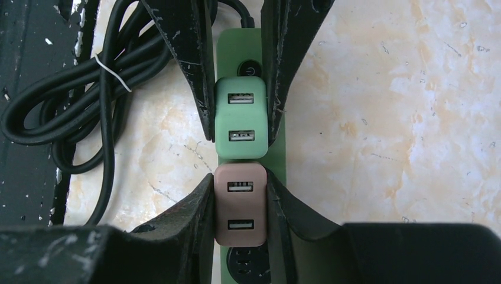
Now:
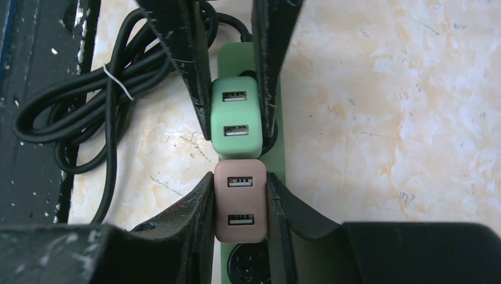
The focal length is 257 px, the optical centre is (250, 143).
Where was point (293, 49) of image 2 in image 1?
[309, 59]
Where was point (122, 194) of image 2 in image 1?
[121, 201]
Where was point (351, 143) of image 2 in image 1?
[359, 164]
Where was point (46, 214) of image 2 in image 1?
[40, 218]
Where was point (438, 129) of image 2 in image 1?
[447, 155]
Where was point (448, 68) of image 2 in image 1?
[465, 93]
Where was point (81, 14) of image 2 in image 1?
[78, 1]
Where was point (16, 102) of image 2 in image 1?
[6, 95]
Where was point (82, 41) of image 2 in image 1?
[80, 32]
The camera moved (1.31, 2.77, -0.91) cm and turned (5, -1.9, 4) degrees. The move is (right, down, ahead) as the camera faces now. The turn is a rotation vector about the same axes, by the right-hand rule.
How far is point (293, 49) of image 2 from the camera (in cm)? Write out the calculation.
In image 1: (309, 59)
Lens distortion: small
Without the rotation = (309, 59) rotated by (-5, 1.9, -4) degrees = (311, 79)
Parallax in y = 79 − 49 = 30 px
Pixels from centre = 79 − 143 = -64 px
Depth = (focal length × move down − pixels from centre × move ahead) ÷ parallax = (257 × 2.77 − (-64) × (-0.91)) ÷ 30 = (711.89 − 58.24) ÷ 30 = 653.65 ÷ 30 = 21.8 cm
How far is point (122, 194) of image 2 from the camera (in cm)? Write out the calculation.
In image 1: (121, 201)
Lens distortion: small
Without the rotation = (121, 201) rotated by (-5, 1.9, -4) degrees = (134, 233)
Parallax in y = 233 − 194 = 39 px
Pixels from centre = 233 − 143 = 90 px
Depth = (focal length × move down − pixels from centre × move ahead) ÷ parallax = (257 × 2.77 − 90 × (-0.91)) ÷ 39 = (711.89 − (-81.9)) ÷ 39 = 793.79 ÷ 39 = 20.4 cm
